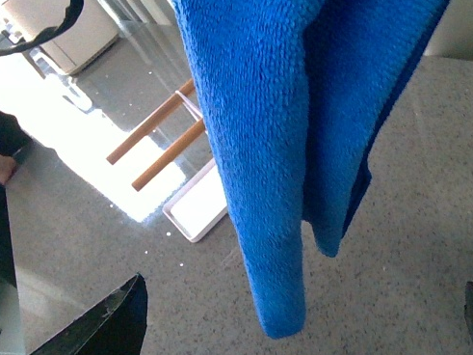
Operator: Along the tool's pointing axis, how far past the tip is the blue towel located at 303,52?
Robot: Approx. 26 mm.
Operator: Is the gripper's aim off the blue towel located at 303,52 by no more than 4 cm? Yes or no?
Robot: no
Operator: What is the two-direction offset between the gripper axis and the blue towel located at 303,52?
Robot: Right 1 mm, then up 54 mm.
